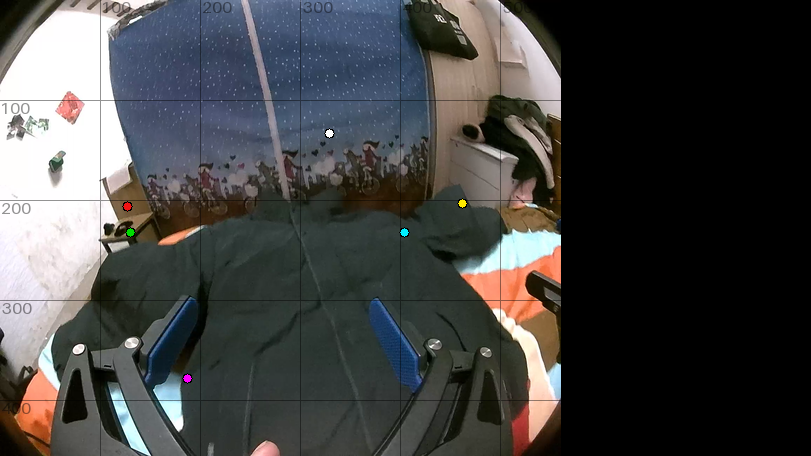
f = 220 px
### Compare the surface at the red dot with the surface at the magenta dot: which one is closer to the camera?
surface at the magenta dot

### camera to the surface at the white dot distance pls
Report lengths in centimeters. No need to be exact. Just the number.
80

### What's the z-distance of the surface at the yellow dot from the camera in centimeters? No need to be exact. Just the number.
38

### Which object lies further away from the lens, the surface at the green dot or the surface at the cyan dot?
surface at the green dot

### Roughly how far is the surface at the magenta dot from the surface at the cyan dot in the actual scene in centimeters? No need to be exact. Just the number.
50

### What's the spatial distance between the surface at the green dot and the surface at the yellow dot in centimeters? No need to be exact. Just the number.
132

